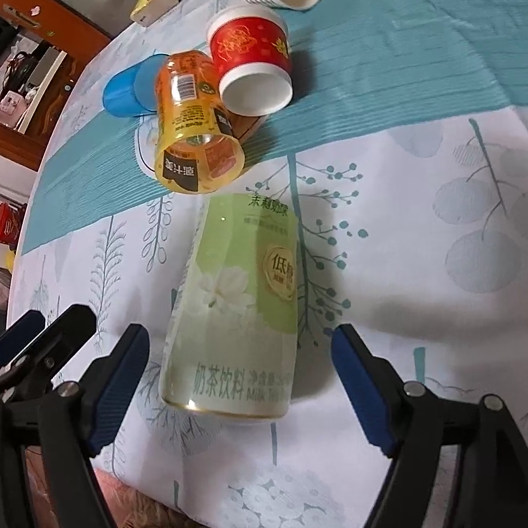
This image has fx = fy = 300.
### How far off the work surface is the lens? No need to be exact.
161 millimeters

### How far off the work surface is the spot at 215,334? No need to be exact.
62 millimeters

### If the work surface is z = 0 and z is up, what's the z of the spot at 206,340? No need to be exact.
63 millimeters

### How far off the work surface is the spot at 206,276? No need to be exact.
60 millimeters

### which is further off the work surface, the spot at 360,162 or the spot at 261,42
the spot at 261,42

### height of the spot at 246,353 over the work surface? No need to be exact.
55 millimeters

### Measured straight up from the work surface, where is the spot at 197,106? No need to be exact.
51 millimeters

